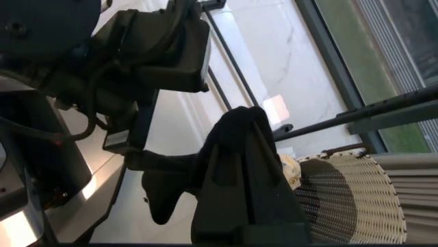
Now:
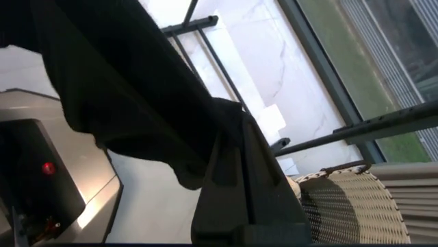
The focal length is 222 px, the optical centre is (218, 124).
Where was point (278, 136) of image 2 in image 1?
[281, 122]
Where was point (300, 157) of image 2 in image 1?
[302, 144]
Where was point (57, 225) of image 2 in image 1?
[64, 194]
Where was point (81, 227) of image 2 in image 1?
[86, 198]
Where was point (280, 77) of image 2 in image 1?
[286, 63]
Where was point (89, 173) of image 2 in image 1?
[96, 146]
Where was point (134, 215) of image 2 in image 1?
[137, 191]
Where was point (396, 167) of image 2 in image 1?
[397, 157]
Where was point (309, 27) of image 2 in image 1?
[318, 14]
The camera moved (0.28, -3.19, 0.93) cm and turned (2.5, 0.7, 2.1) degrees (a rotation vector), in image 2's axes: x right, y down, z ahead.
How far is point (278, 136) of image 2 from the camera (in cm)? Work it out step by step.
Same point in image 1: (281, 122)
Lens distortion: small
Corrected for the turn = (281, 122) rotated by (-2.5, -0.7, -2.1) degrees = (278, 129)
Parallax in y = 129 - 136 = -7 px, too small to triangulate
Depth ≈ 111.2 cm
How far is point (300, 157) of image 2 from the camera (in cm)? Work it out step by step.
Same point in image 1: (302, 144)
Lens distortion: small
Corrected for the turn = (302, 144) rotated by (-2.5, -0.7, -2.1) degrees = (300, 151)
Parallax in y = 151 - 157 = -6 px, too small to triangulate
Depth ≈ 113.7 cm
